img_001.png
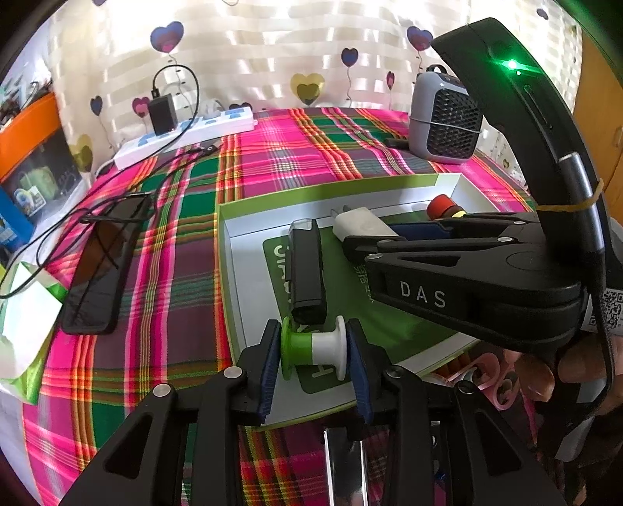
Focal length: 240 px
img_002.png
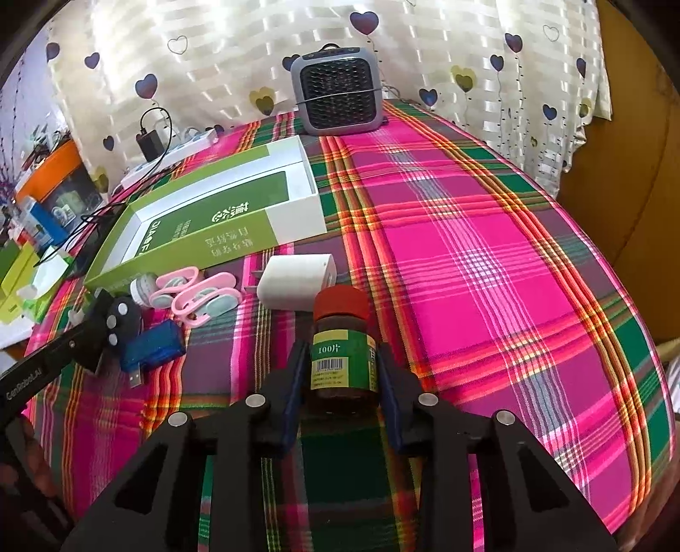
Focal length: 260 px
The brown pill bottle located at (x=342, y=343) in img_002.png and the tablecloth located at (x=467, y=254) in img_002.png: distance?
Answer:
roughly 0.112m
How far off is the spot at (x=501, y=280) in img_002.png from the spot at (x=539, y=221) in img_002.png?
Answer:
roughly 0.092m
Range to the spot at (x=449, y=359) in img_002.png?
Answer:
roughly 0.119m
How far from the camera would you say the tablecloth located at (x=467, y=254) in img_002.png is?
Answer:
roughly 0.161m
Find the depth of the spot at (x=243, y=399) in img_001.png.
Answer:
roughly 0.067m
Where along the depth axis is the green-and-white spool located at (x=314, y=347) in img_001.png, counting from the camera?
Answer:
roughly 0.109m
